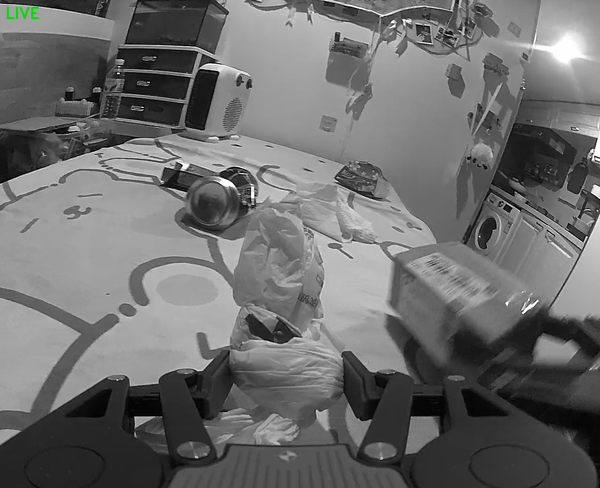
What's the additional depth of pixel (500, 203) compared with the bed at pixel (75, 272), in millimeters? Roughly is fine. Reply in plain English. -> Just about 2379 millimeters.
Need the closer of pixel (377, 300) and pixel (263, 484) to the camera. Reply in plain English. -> Pixel (263, 484) is nearer.
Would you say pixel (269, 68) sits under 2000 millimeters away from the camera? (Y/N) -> Y
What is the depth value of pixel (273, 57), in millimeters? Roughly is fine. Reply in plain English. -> Roughly 1036 millimeters from the viewpoint.
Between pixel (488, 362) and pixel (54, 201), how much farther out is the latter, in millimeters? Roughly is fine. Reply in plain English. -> Around 139 millimeters deeper.
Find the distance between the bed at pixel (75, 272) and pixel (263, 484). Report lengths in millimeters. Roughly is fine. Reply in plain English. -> About 244 millimeters.
